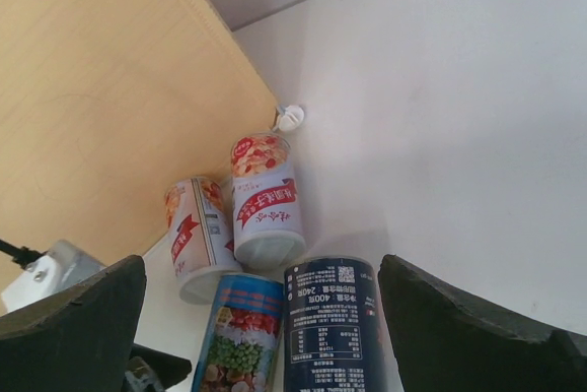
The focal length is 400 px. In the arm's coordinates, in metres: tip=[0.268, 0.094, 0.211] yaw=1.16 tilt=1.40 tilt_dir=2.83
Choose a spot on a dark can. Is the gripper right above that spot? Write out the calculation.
Dark can: pixel (334, 335)
Going straight down, the gripper lands at: (369, 335)
Gap right in the image: about -0.020 m
Gap up in the image: about 0.000 m
Image right, in the arm's axes = (cos(yaw), sin(yaw)) = (cos(1.16), sin(1.16)) = (0.399, 0.917)
Image up, in the arm's axes = (-sin(yaw), cos(yaw)) = (-0.917, 0.399)
Move = gap right * image right + gap up * image up = -0.020 * (0.399, 0.917) + 0.000 * (-0.917, 0.399) = (-0.008, -0.018) m
Target = tip + move = (0.268, 0.094) + (-0.008, -0.018) = (0.260, 0.076) m
Length of the move = sqrt((-0.008)^2 + (-0.018)^2) = 0.01970 m
Lined up (within 0.02 m)? 0.01970 < 0.02, so yes
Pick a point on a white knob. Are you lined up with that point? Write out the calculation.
White knob: pixel (290, 117)
Going straight down, the gripper lands at: (369, 335)
Gap right in the image: about -0.072 m
Gap up in the image: about 0.261 m
Image right, in the arm's axes = (cos(yaw), sin(yaw)) = (cos(1.16), sin(1.16)) = (0.399, 0.917)
Image up, in the arm's axes = (-sin(yaw), cos(yaw)) = (-0.917, 0.399)
Move = gap right * image right + gap up * image up = -0.072 * (0.399, 0.917) + 0.261 * (-0.917, 0.399) = (-0.268, 0.038) m
Target = tip + move = (0.268, 0.094) + (-0.268, 0.038) = (0.000, 0.132) m
Length of the move = sqrt((-0.268)^2 + 0.038^2) = 0.271 m
Lined up (within 0.02 m)? 0.271 >= 0.02, so no
